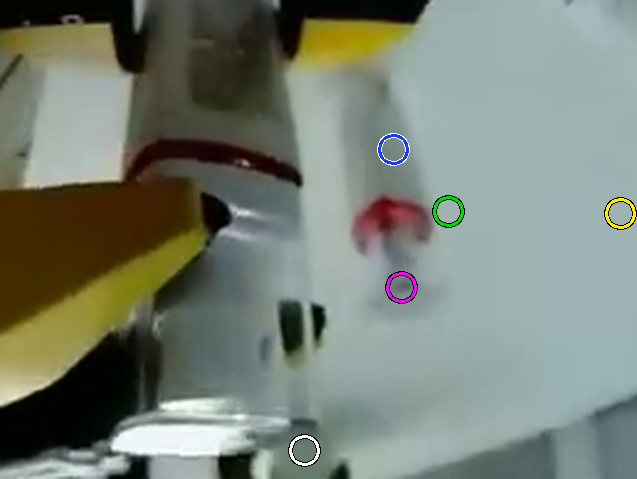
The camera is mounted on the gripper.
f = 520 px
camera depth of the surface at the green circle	46.6 cm
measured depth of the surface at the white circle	90.8 cm
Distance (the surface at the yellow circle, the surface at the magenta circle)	35.3 cm
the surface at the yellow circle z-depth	47.4 cm
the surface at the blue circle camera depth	29.0 cm
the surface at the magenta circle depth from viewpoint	25.6 cm
